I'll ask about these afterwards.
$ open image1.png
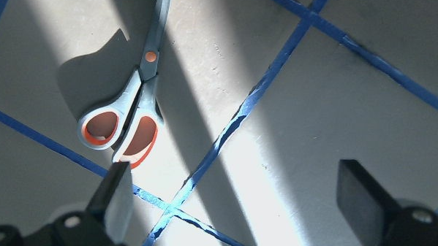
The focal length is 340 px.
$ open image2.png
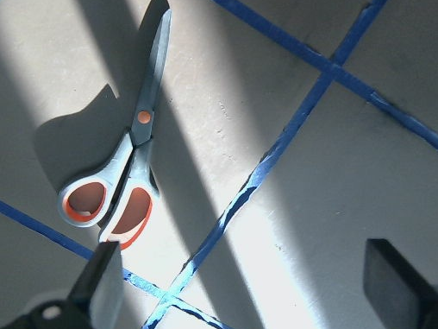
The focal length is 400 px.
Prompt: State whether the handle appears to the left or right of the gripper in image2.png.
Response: left

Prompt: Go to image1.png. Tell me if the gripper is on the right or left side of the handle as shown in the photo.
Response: right

